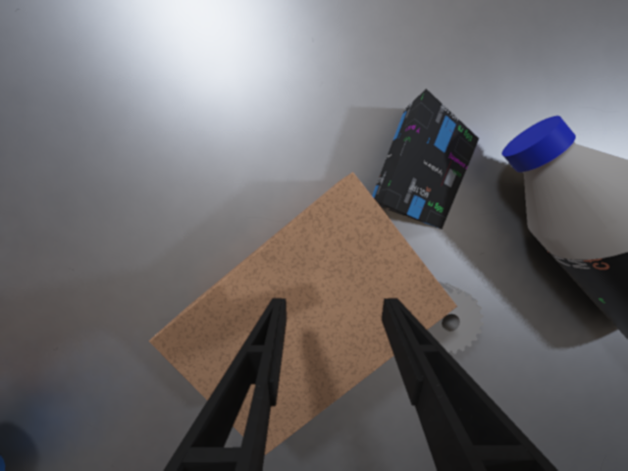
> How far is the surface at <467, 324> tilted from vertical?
Roughly 90°
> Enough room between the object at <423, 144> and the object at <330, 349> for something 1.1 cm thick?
No
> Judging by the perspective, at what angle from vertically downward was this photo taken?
Roughly 7°
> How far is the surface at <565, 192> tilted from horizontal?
Roughly 53°
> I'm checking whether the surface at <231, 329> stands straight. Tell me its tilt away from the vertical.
Roughly 90°
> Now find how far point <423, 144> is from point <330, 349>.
Roughly 12.9 cm
